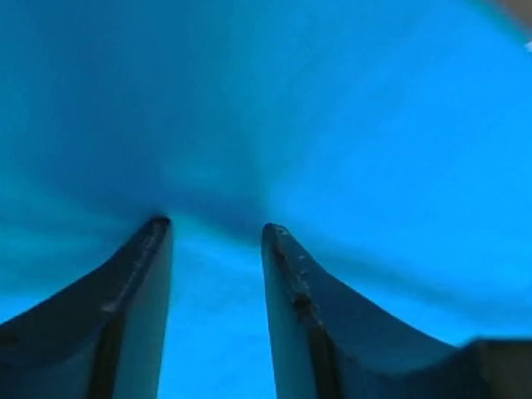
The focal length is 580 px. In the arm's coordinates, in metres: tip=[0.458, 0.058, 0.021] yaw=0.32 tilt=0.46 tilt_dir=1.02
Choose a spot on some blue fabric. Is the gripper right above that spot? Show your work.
Blue fabric: at (104, 14)
Spot straight below the gripper: (203, 213)
Error right in the picture ≈ -0.021 m
Error up in the picture ≈ 0.058 m
Picture right, in the arm's axes = (cos(yaw), sin(yaw)) = (cos(0.32), sin(0.32)) = (0.949, 0.315)
Picture up, in the arm's axes = (-sin(yaw), cos(yaw)) = (-0.315, 0.949)
Move = error right × picture right + error up × picture up = -0.021 × (0.949, 0.315) + 0.058 × (-0.315, 0.949) = (-0.038, 0.048) m
New position = tip + move = (0.458, 0.058) + (-0.038, 0.048) = (0.420, 0.106) m
Distance to move = √((-0.038)² + 0.048²) = 0.061 m
Lined up (within 0.02 m)? 0.061 ≥ 0.02, so no
